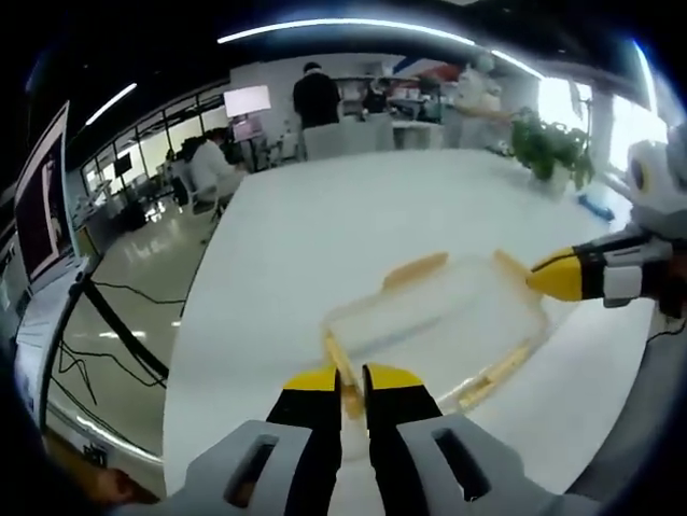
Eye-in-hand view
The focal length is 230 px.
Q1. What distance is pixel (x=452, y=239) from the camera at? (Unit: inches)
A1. Approx. 15.3 in.

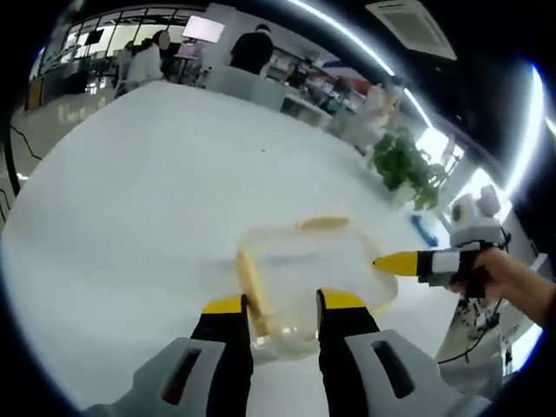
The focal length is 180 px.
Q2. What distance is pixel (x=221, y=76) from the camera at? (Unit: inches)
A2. Approx. 28.2 in.

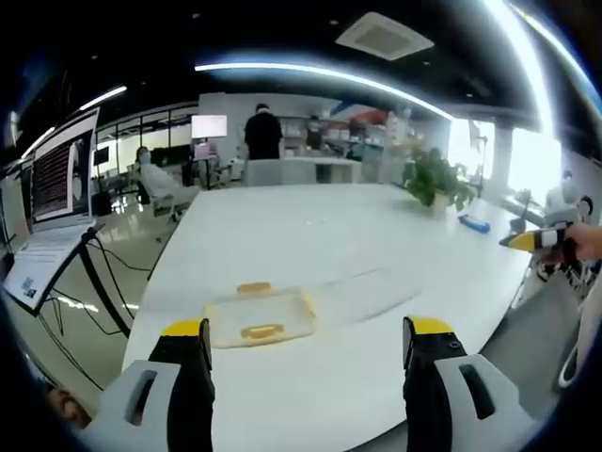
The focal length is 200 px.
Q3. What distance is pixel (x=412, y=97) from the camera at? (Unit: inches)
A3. Approx. 134.1 in.

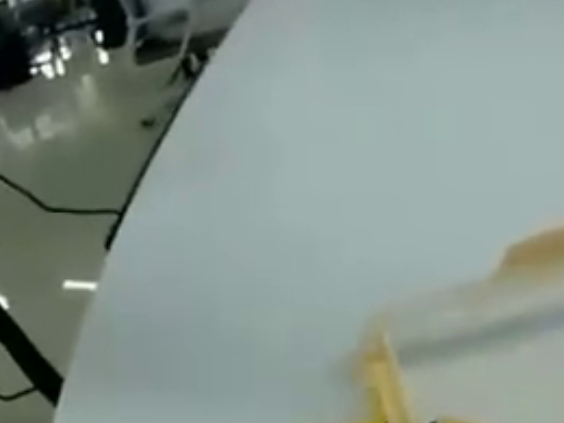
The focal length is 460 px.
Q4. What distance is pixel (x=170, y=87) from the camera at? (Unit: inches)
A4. Approx. 114.0 in.

